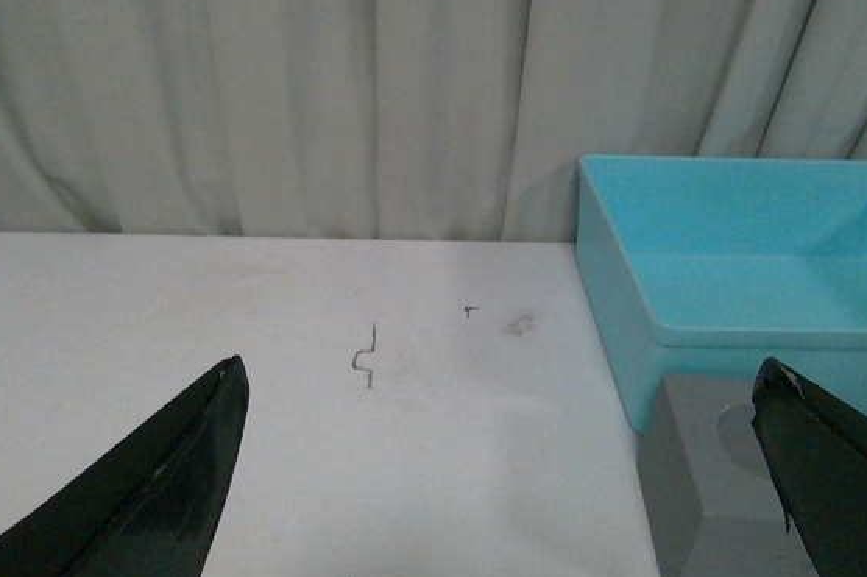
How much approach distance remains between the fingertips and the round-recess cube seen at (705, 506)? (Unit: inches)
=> 4.0 inches.
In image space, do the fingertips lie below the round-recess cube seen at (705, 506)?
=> No.
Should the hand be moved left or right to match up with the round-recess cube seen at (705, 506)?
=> Right.
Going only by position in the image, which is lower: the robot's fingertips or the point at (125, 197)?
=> The robot's fingertips.
